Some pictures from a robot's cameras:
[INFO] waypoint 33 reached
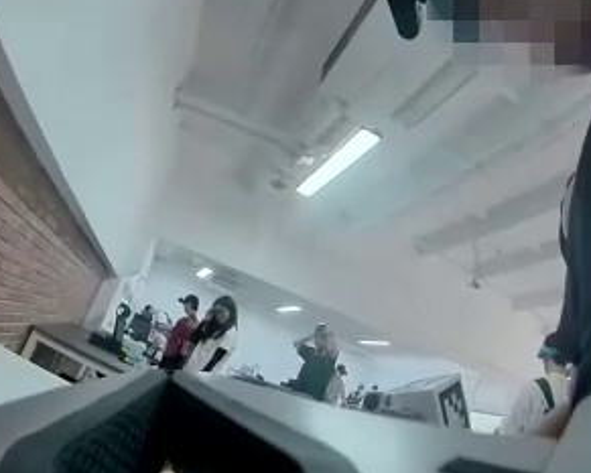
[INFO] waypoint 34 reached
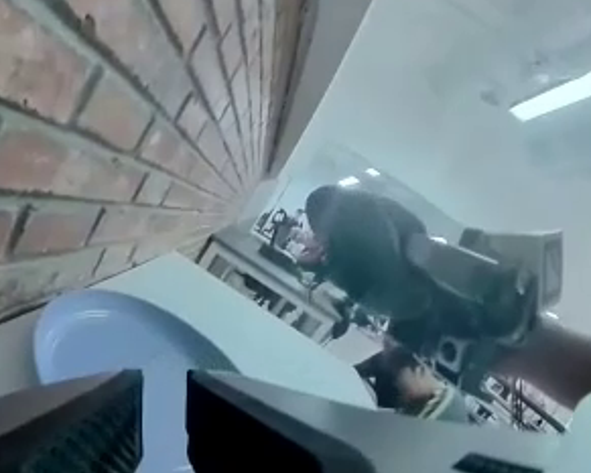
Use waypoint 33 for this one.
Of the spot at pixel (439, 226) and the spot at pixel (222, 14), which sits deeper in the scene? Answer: the spot at pixel (439, 226)
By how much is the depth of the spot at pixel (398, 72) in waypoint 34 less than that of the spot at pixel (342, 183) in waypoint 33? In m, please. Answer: 0.69 meters
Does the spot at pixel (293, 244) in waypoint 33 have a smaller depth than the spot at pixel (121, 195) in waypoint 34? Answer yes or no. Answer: no
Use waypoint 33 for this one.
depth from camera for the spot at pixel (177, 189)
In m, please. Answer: 3.74 meters
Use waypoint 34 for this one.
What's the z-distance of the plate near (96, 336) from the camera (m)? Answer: 0.26 meters
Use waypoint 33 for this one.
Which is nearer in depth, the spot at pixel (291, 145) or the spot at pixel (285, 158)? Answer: the spot at pixel (291, 145)
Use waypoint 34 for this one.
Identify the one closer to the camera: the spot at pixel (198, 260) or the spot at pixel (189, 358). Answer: the spot at pixel (189, 358)
